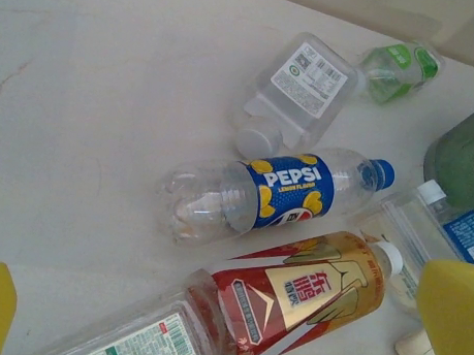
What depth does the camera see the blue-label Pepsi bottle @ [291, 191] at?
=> 31.9 cm.
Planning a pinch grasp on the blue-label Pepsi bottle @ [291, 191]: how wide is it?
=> 5.3 cm.
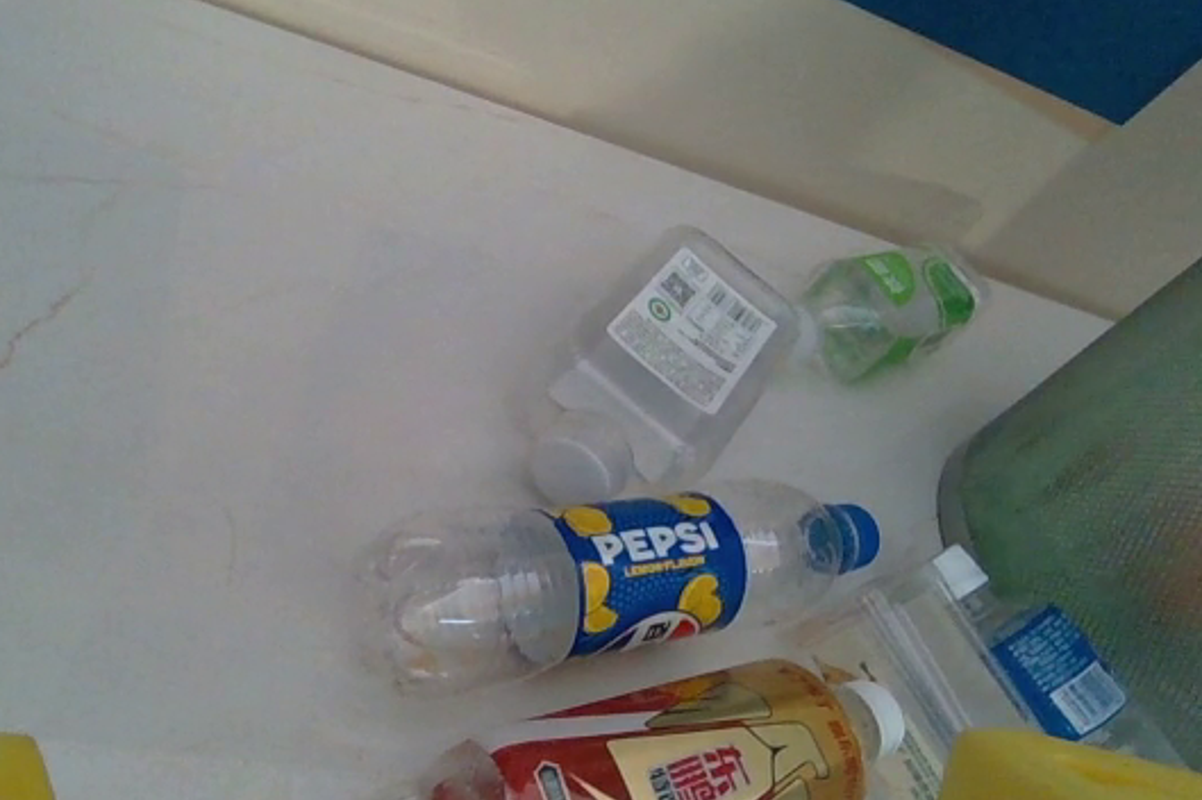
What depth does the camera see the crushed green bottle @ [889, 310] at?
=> 48.3 cm.
